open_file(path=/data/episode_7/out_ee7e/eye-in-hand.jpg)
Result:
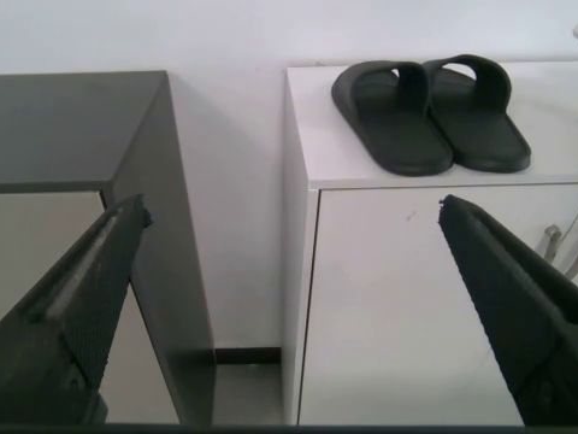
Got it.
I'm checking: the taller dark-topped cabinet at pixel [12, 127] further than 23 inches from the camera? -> Nope.
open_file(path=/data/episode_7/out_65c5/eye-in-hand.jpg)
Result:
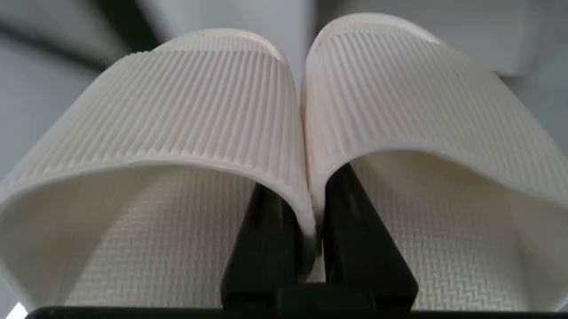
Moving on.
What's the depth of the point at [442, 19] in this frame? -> Approx. 15.2 inches.
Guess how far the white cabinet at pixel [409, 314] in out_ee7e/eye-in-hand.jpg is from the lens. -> Approx. 15.5 inches.
